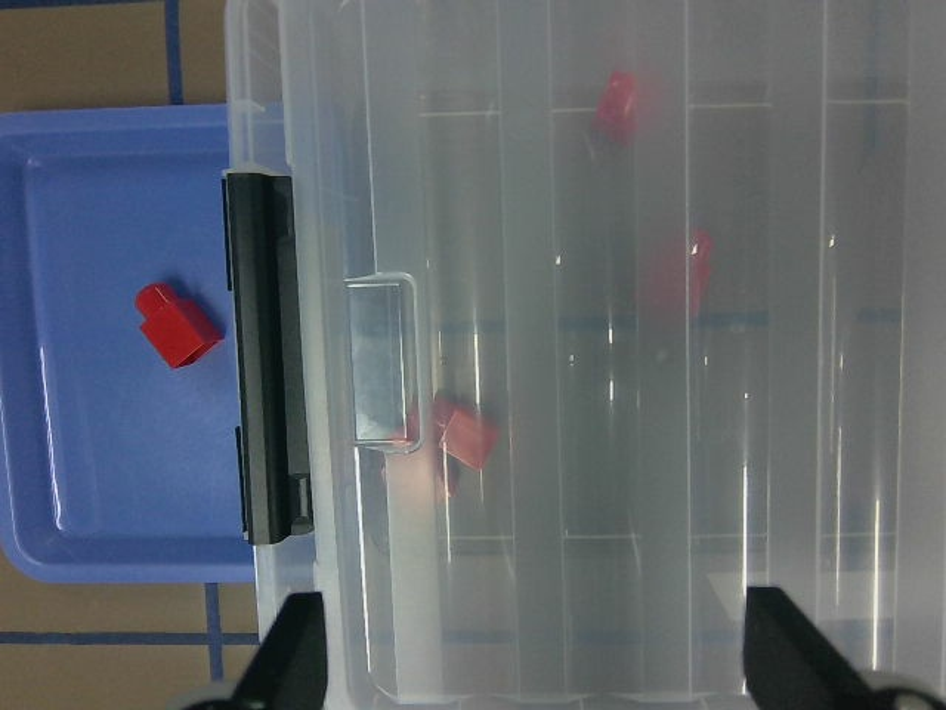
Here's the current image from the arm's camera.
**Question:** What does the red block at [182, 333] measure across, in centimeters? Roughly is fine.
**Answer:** roughly 4 cm

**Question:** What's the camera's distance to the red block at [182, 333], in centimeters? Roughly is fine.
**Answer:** 45 cm or so.

